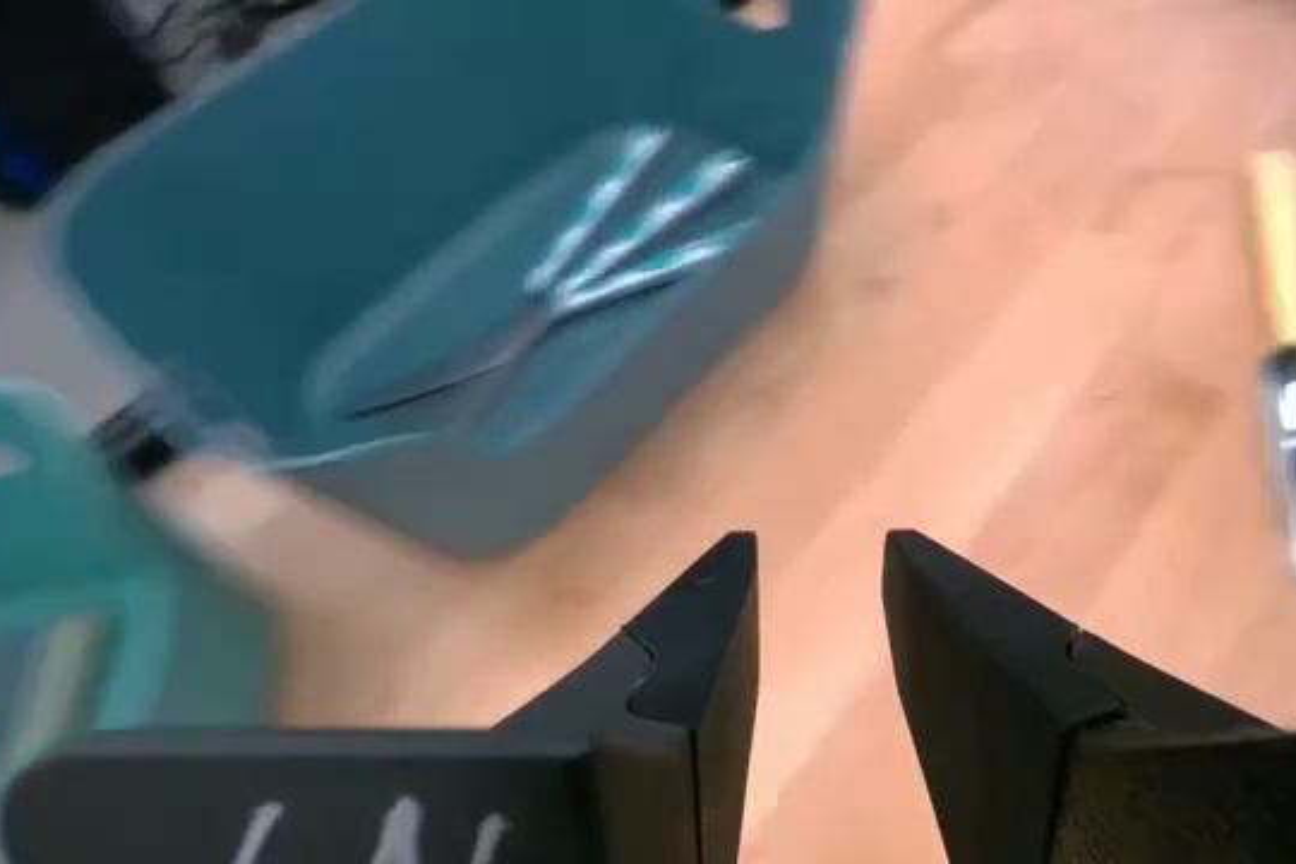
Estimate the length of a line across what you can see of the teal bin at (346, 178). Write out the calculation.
Physical span ≈ 26.5 cm
Edges: (66, 278), (798, 278)
Apparent span = 798 - 66 = 732 px
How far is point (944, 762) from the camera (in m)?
0.083
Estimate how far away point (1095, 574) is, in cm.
28.0
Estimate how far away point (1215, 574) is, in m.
0.276
